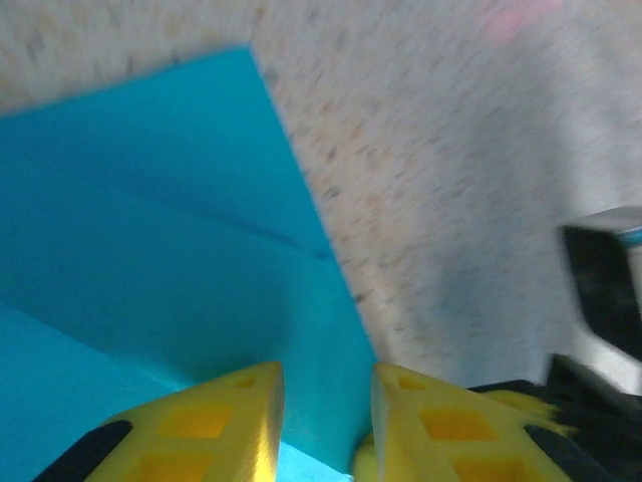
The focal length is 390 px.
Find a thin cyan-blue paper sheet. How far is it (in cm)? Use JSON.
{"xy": [164, 240], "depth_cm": 9.2}
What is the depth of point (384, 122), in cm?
14.0
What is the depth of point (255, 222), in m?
0.107
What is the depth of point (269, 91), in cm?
11.0
